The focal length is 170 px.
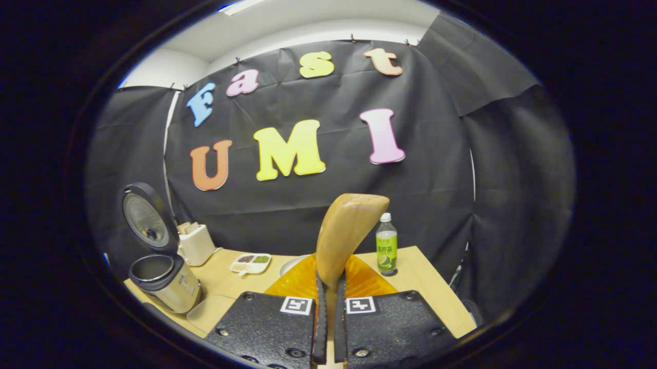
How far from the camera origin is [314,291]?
8.0 cm

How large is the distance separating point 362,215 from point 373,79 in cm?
94.5

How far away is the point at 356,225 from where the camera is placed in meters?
0.085

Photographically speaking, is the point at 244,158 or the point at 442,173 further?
the point at 244,158

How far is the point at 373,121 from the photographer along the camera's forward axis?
69.9cm

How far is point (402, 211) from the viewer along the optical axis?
27.23 inches

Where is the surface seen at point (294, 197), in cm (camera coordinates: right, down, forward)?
(-16.5, 4.7, 76.9)

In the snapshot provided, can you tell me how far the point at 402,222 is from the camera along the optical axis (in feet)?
2.273

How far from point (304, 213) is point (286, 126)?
50.6cm

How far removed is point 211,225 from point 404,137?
1.108m

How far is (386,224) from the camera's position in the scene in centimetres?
43.4

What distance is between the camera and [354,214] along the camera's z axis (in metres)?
0.084

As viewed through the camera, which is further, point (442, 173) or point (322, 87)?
point (322, 87)

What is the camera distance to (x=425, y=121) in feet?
2.111

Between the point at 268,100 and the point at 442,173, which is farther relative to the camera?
the point at 268,100

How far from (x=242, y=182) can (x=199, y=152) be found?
366 millimetres

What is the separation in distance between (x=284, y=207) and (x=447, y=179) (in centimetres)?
80.8

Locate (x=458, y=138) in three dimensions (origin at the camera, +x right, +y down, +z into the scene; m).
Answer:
(0.657, -0.291, 0.599)

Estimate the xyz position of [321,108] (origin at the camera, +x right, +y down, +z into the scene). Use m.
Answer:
(-0.042, -0.466, 0.746)

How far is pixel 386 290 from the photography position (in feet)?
0.254

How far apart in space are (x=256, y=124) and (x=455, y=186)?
1.090m
